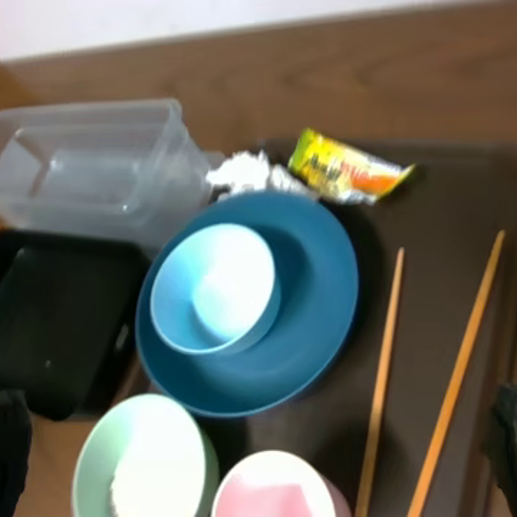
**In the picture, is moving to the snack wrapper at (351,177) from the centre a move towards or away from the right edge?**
towards

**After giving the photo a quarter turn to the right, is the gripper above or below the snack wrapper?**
above

